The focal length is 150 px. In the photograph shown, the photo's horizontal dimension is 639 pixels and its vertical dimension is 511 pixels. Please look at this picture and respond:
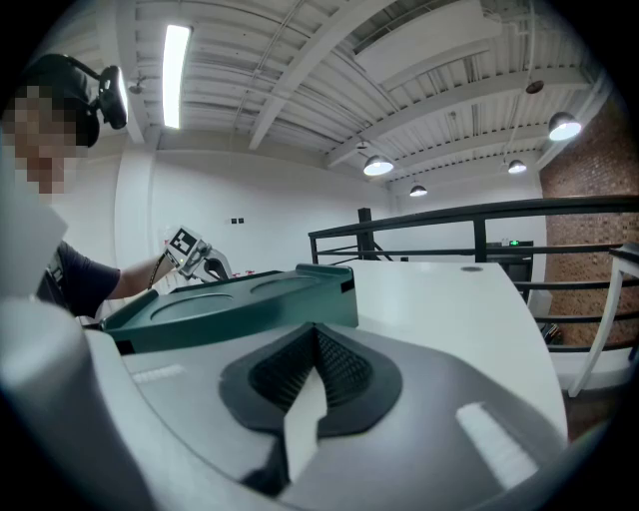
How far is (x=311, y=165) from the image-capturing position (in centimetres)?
286.8

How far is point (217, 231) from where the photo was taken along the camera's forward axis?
6.185ft

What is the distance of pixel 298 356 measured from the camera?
66mm

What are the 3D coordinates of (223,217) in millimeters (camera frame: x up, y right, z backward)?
(518, -1413, -1943)

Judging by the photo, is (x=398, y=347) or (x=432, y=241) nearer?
(x=398, y=347)

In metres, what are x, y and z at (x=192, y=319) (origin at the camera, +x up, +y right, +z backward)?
(-0.054, -0.103, -0.093)

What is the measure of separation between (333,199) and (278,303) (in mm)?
3284

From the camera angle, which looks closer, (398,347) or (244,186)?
(398,347)

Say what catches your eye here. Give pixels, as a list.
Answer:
- lid (235, 305)

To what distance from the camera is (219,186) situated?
1901 mm

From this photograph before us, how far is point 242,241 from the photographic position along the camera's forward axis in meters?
2.093

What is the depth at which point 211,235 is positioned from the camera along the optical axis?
184.0 centimetres

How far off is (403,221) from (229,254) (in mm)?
2169

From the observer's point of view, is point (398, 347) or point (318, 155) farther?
point (318, 155)

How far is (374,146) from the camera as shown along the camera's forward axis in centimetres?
268.5

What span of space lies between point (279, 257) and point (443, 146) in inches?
167.45

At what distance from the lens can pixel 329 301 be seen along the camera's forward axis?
0.182 metres

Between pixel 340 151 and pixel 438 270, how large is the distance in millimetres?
3112
